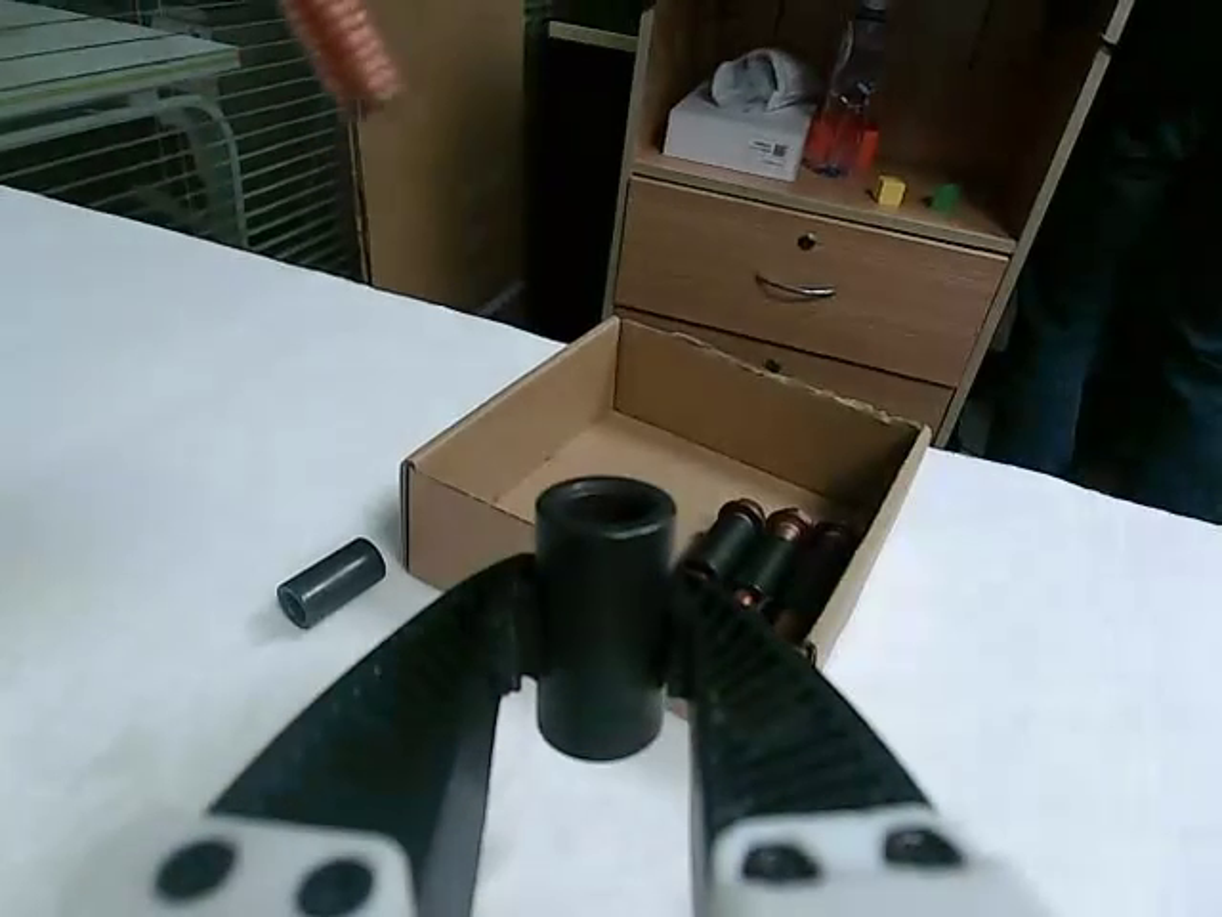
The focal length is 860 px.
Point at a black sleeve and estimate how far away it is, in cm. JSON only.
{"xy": [606, 608], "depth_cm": 11.8}
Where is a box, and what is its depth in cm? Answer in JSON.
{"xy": [631, 430], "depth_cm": 42.0}
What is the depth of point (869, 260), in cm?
110.7
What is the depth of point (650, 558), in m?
0.12
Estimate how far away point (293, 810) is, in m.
0.08
